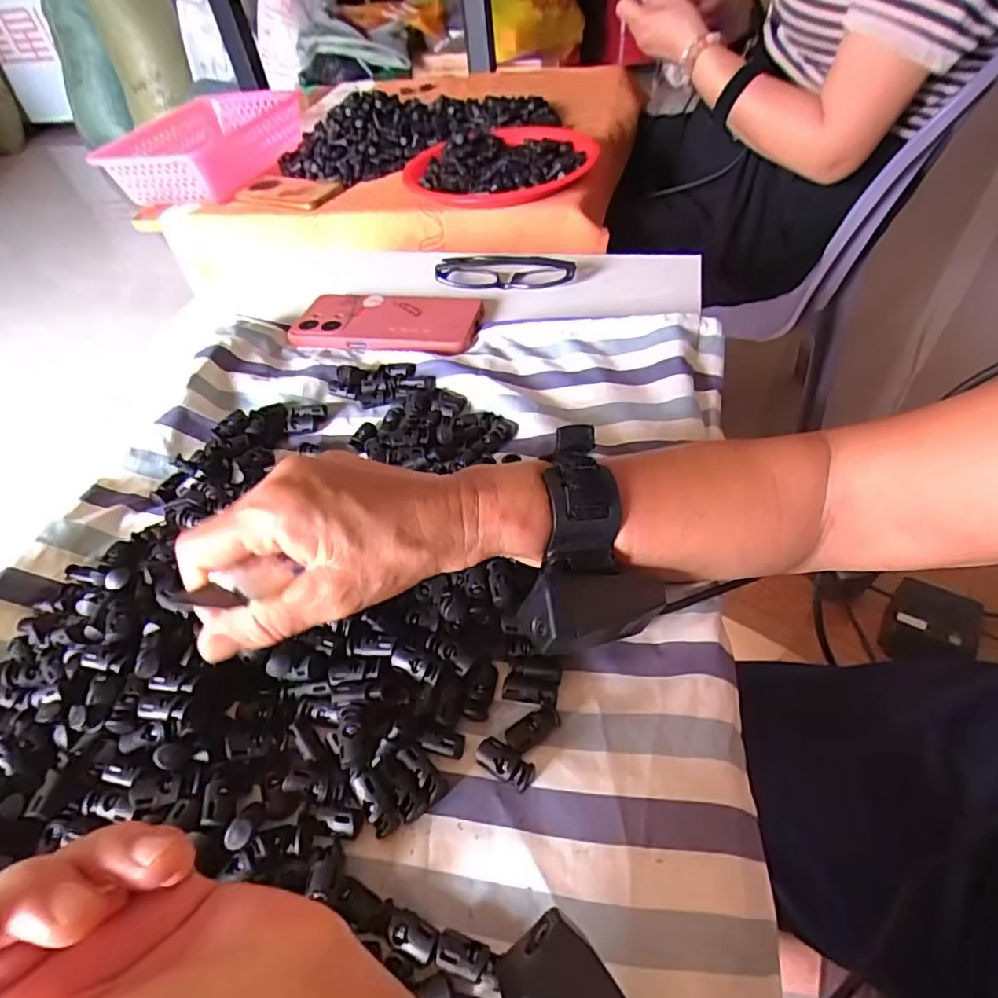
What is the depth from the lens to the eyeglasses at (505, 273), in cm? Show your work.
Edge pixels: (434, 273), (576, 273)
Physical span across the view ≈ 13.8 cm
Span in the image = 576 - 434 = 142 px
Focal length ≈ 580 px
Distance = focal length · physical span / span in the image = 580 · 13.8 / 142 = 56.4 cm
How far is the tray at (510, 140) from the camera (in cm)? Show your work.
Edge pixels: (405, 185), (599, 146)
Physical span across the view ≈ 27.2 cm
Span in the image = √((599 - 405)² + (185 - 146)²) = 198 px
Distance = focal length · physical span / span in the image = 580 · 27.2 / 198 = 79.7 cm
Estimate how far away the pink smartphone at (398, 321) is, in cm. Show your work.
Edge pixels: (298, 318), (479, 327)
Physical span across the view ≈ 16.5 cm
Span in the image = √((479 - 298)² + (327 - 318)²) = 181 px
Distance = focal length · physical span / span in the image = 580 · 16.5 / 181 = 52.9 cm
